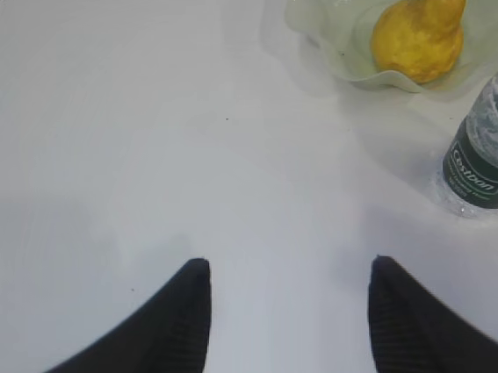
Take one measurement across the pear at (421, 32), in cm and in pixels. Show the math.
Physical size: about 7.0 cm
Opposite edges: (373, 29), (463, 35)
Size in pixels = sqrt((463 - 373)^2 + (35 - 29)^2) = 90 px
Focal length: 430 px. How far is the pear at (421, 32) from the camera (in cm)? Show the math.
Distance = focal length * physical size / size in pixels = 430 * 7.0 / 90 = 33.4 cm
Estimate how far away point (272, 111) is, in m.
0.385
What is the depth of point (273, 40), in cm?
42.2
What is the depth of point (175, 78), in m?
0.409
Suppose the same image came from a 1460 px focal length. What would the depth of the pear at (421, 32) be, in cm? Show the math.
Distance = focal length * physical size / size in pixels = 1460 * 7.0 / 90 = 113.6 cm
